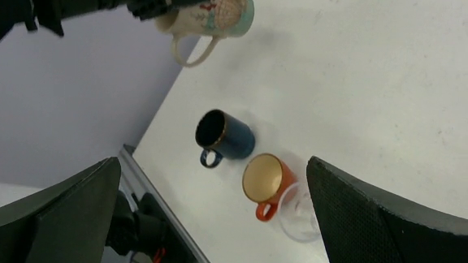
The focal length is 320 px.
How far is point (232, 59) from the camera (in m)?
0.636
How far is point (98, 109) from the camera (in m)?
0.730
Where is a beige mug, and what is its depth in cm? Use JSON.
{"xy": [223, 17], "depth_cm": 46.1}
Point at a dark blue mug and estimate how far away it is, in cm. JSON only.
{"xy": [225, 136], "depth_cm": 45.8}
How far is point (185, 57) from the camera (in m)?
0.785
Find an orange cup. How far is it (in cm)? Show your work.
Location: (266, 177)
Edges: (253, 201), (280, 160)
Size in the image = √((280 - 253)² + (201 - 160)²) = 49 px
True size ≈ 6.3 cm
Distance = focal length · true size / size in the image = 320 · 6.3 / 49 = 41.1 cm
